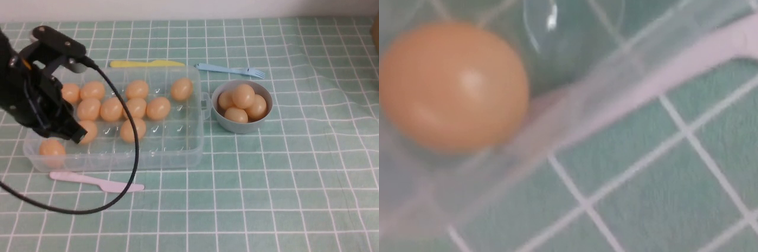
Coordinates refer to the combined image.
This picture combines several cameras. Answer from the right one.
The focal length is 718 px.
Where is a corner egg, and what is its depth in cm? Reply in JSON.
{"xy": [454, 86], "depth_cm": 23.9}
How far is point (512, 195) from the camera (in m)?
0.29
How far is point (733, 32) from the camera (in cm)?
27.7
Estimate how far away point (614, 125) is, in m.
0.29
